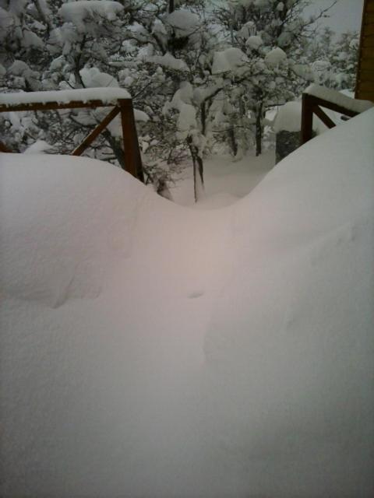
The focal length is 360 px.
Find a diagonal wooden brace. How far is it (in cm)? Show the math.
Pixel: (96, 131)
Opposite edges: (74, 155), (118, 107)
Size in pixels = √((118 - 74)² + (155 - 107)²) = 65 px
Real size ≈ 54.3 cm
Distance from the camera = focal length × real size / size in pixels = 360 × 54.3 / 65 = 300.7 cm
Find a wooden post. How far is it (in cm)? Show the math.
Pixel: (130, 140)
Opposite edges: (124, 99), (138, 179)
Size in pixels = √((138 - 124)² + (179 - 99)²) = 81 px
Real size ≈ 72.4 cm
Distance from the camera = focal length × real size / size in pixels = 360 × 72.4 / 81 = 321.8 cm
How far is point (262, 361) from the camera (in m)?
1.525
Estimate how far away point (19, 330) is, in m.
1.621
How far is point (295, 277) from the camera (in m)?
1.648
